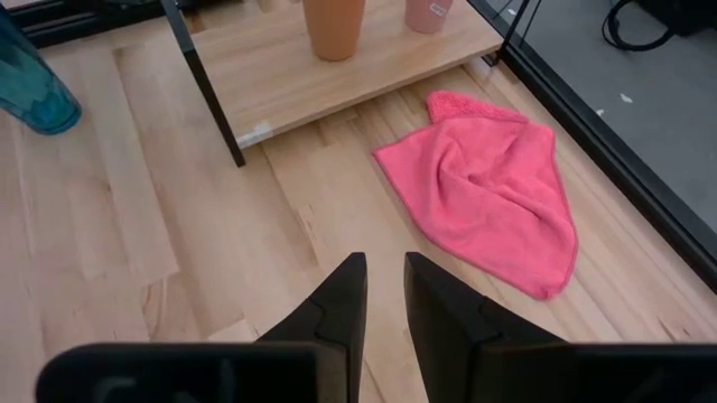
how wide the pink cloth at (472, 169) is?
Answer:
235 millimeters
Let me know the depth of the pink cloth at (472, 169).
Answer:
445 millimeters
